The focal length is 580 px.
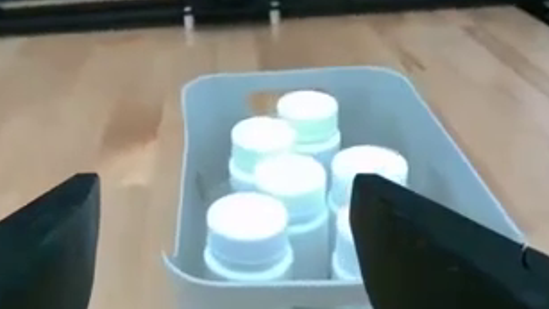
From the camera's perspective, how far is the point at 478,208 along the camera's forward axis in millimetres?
268

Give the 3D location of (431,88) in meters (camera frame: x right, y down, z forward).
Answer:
(0.139, -0.061, 0.551)

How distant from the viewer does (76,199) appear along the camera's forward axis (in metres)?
0.093

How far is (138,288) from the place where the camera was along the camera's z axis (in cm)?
32.2

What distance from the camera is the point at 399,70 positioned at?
58.9 cm

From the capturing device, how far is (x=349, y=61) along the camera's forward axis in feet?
2.003

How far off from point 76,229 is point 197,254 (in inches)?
8.41

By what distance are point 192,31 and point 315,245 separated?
1.598ft

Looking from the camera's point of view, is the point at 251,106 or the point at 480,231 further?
the point at 251,106

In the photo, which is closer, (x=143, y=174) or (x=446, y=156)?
(x=446, y=156)

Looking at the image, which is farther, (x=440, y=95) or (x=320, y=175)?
(x=440, y=95)

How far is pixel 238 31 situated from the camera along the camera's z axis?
70.5 cm

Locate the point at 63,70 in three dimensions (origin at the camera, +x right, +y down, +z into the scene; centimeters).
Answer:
(-23.2, -9.2, 60.6)

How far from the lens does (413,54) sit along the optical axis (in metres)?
0.627

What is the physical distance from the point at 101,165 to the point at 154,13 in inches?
13.86

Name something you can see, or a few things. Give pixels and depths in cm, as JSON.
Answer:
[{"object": "table", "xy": [27, 161], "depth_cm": 43.9}]

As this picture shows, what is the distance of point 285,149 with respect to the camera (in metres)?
0.317

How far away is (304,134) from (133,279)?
0.129m
